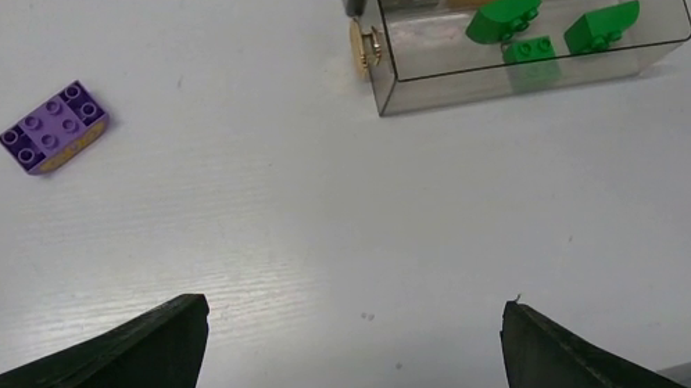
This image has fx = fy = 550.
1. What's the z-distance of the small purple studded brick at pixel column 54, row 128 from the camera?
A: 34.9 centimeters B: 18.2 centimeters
A
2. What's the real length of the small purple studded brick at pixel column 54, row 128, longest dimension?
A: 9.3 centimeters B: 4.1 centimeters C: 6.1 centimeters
C
